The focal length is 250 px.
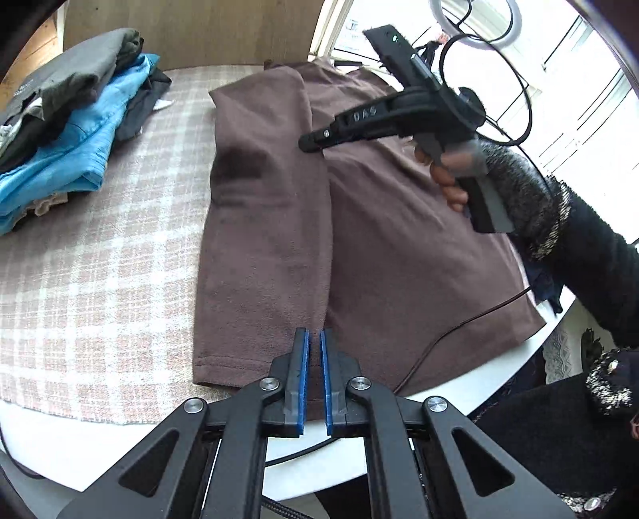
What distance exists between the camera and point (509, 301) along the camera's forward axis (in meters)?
0.267

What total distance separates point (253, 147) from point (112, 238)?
0.157 metres

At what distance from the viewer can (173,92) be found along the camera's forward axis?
0.264m

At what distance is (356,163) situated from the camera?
262 millimetres

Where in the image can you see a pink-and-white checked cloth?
(100, 279)

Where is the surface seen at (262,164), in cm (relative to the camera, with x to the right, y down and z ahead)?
(-5.0, -9.7, 20.8)

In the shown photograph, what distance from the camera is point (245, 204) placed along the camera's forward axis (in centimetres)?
20.1

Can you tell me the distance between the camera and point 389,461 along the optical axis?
1.76 inches

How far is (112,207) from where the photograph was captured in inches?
6.75

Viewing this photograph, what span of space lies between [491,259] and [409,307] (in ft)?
0.592

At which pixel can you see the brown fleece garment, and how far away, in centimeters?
[360,223], 23.2 centimeters

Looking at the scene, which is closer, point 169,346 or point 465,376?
point 169,346

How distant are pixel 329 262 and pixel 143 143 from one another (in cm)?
26.2

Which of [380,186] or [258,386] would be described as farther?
[380,186]

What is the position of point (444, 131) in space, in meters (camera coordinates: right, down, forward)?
(0.108, -0.117, 0.162)

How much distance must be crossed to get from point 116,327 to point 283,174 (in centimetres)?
19.6

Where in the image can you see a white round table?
(80, 451)

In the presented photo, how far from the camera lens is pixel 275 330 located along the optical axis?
16.4cm

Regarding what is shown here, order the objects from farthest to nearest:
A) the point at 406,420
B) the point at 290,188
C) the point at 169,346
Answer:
the point at 290,188 → the point at 169,346 → the point at 406,420

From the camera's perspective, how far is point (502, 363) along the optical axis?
23.9 cm
